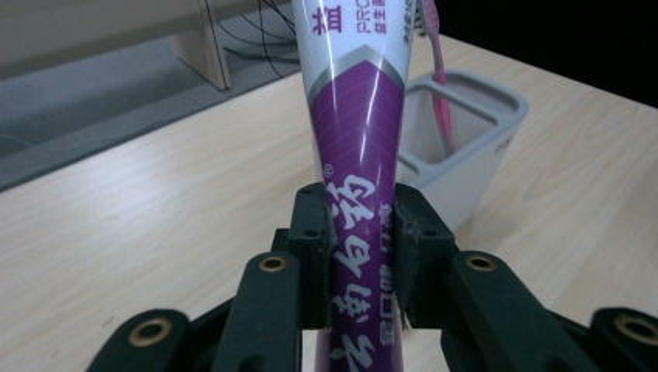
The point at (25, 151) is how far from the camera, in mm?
1342

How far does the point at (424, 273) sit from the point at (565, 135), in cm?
42.0

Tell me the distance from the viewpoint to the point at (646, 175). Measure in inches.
13.6

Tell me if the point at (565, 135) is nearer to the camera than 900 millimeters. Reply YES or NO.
YES.

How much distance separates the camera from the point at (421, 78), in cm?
25.4

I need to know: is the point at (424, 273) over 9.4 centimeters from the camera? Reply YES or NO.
NO.

